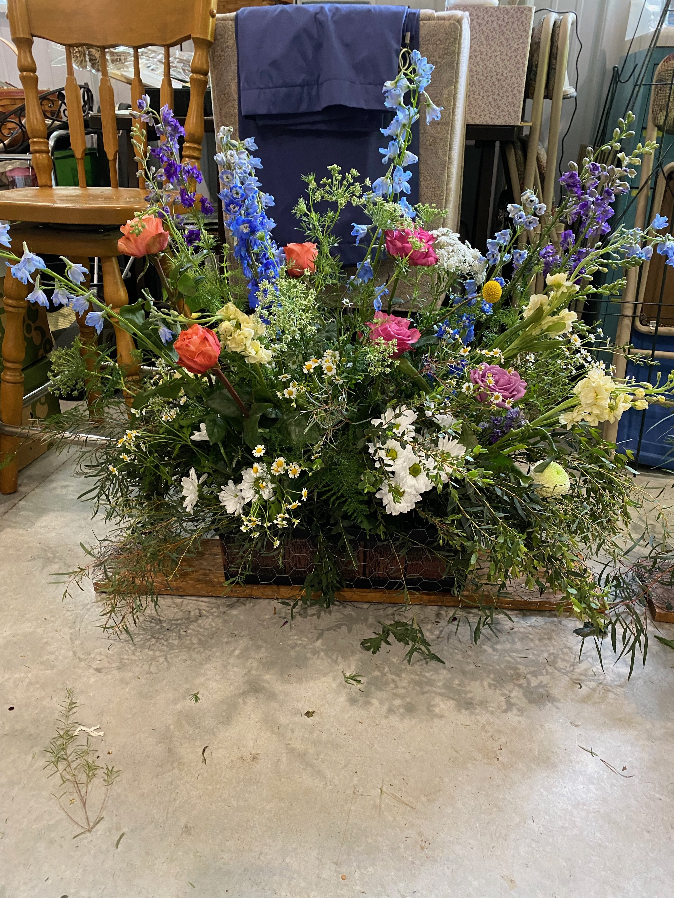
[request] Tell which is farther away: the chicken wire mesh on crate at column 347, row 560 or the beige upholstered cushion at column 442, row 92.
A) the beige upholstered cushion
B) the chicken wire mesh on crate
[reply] A)
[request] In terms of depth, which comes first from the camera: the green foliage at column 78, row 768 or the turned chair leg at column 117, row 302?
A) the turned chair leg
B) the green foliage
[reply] B)
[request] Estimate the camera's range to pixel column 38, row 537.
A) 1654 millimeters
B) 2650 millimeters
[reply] A)
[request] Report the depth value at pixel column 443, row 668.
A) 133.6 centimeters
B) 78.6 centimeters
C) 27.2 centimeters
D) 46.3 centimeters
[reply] A)
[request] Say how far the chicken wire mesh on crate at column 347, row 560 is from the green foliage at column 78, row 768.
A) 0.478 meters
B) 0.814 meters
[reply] A)
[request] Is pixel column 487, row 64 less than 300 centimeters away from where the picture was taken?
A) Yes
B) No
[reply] A)
